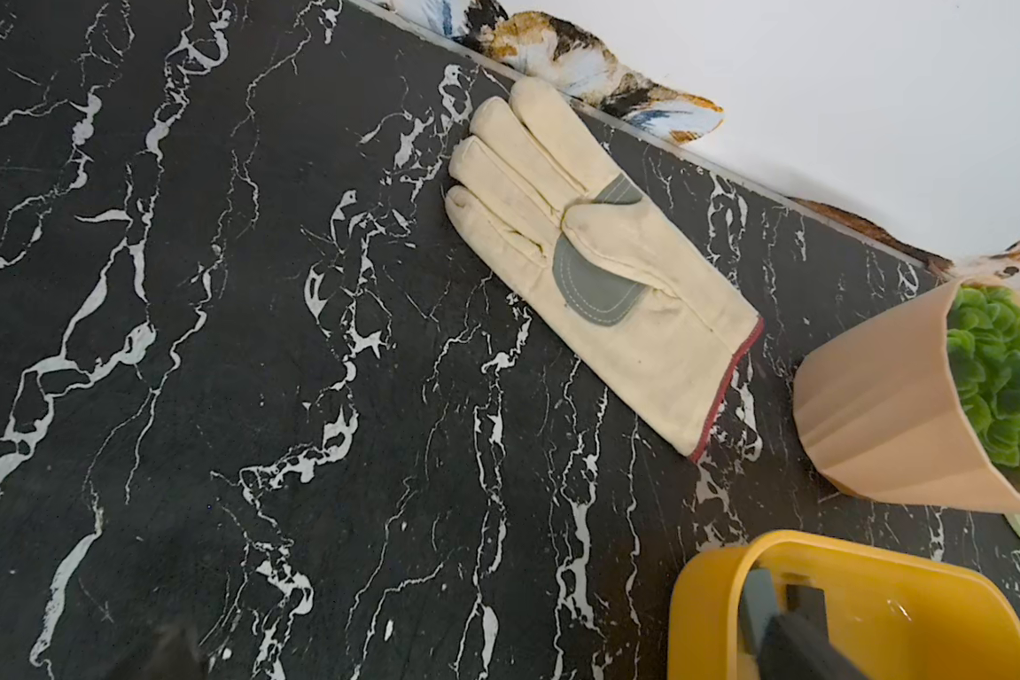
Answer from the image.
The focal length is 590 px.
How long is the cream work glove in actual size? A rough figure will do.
Approx. 24 centimetres.

